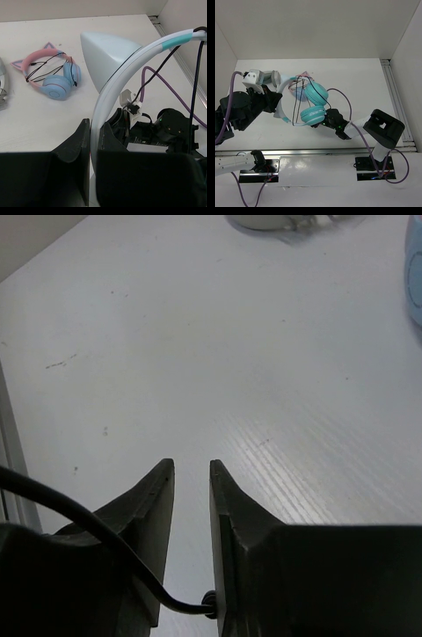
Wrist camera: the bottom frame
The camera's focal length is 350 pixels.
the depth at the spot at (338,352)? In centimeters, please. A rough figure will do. 26
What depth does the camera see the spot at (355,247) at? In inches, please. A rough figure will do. 12
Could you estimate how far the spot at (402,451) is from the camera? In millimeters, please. 209
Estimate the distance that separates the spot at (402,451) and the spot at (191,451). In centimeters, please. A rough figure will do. 14
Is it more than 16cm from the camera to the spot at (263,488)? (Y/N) Y.
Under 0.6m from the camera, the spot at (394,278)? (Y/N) Y.
